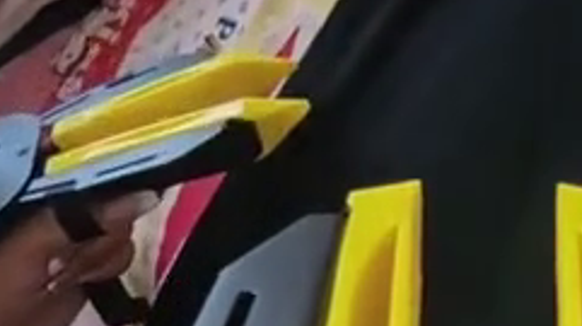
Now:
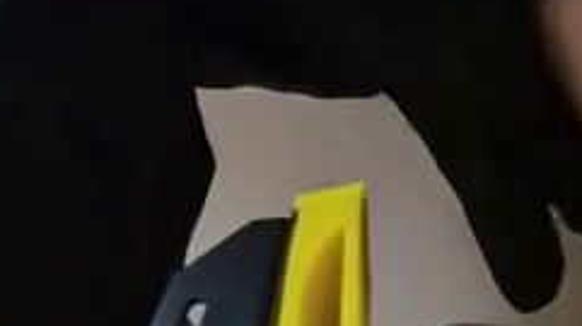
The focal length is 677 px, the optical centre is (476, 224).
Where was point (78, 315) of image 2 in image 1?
out of view
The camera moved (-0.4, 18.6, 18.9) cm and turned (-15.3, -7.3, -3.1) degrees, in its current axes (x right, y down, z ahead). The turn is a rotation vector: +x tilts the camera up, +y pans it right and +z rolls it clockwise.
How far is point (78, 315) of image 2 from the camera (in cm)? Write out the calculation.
Match in image 1: out of view, so can't triangulate
Depth ≈ 31.1 cm
